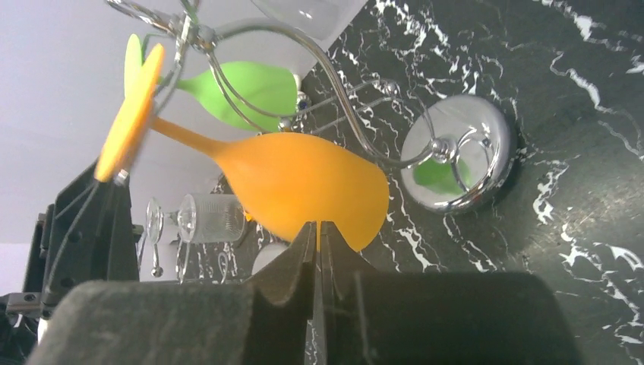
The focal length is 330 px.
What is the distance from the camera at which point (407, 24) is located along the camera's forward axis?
50.0cm

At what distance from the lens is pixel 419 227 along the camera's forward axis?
0.438 meters

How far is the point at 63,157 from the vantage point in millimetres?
651

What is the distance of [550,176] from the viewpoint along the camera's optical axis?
34.0 cm

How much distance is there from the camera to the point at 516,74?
1.238 ft

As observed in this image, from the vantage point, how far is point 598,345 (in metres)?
0.295

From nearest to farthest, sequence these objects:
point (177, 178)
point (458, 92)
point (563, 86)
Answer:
point (563, 86), point (458, 92), point (177, 178)

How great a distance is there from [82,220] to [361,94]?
1.412ft

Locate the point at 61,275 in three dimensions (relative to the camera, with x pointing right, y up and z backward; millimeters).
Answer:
(-177, -61, -221)

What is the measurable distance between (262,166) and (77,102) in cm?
54.9

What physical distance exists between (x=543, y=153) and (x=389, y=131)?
0.674 ft

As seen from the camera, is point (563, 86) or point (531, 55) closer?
point (563, 86)

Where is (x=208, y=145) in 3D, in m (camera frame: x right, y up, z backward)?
(-0.067, 0.024, -0.194)

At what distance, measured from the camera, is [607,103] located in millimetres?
315

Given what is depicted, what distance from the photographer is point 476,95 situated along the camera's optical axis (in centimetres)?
40.7

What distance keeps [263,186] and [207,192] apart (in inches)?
29.04

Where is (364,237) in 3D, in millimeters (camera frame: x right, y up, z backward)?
(30, -37, -238)

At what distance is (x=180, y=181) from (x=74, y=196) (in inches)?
22.49

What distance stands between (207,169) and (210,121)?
165 mm

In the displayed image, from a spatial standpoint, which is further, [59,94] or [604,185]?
[59,94]

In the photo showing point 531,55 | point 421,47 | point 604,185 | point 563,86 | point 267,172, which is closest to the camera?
point 267,172

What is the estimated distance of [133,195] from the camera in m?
0.805

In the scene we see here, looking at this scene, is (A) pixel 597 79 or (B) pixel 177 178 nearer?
(A) pixel 597 79
